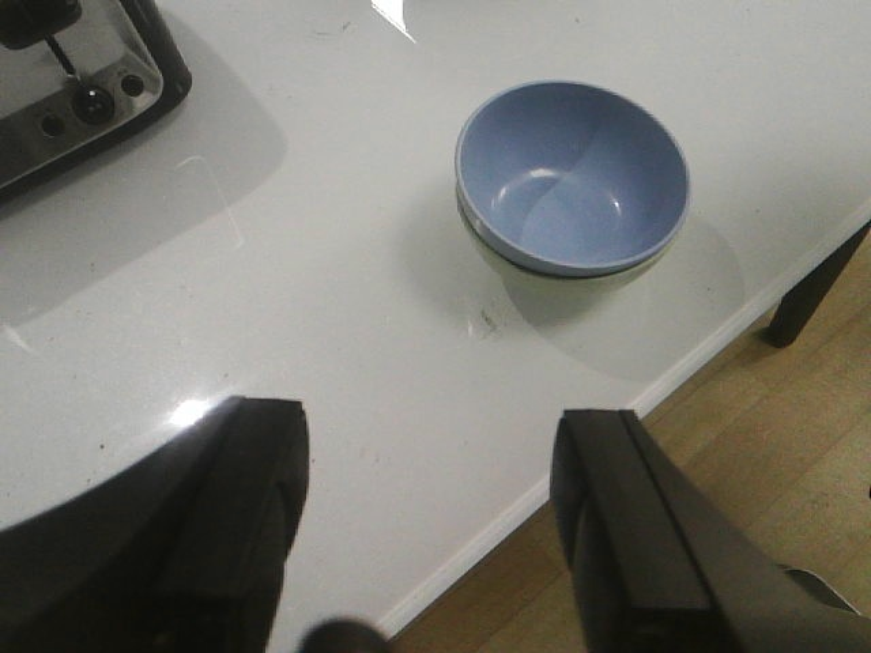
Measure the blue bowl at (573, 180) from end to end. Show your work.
Physical span ≈ 12.8 cm
Opposite edges: (457, 179), (687, 179)
Apparent span = 687 - 457 = 230 px
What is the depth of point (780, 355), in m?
1.125
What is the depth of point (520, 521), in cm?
35.5
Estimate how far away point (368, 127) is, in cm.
50.0
